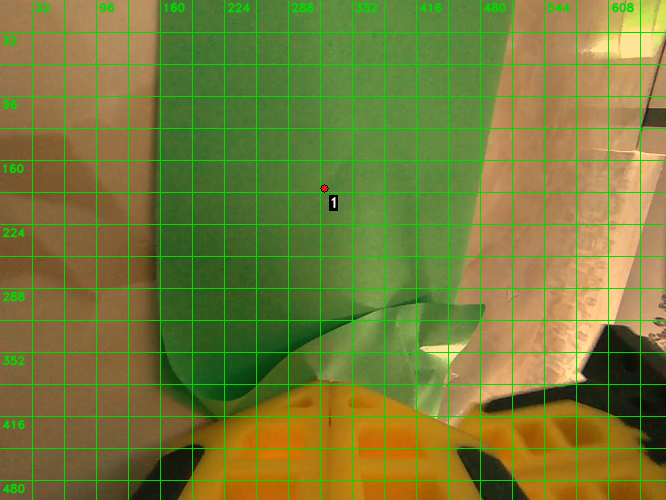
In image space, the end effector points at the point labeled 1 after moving up.
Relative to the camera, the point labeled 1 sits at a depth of 8 cm.
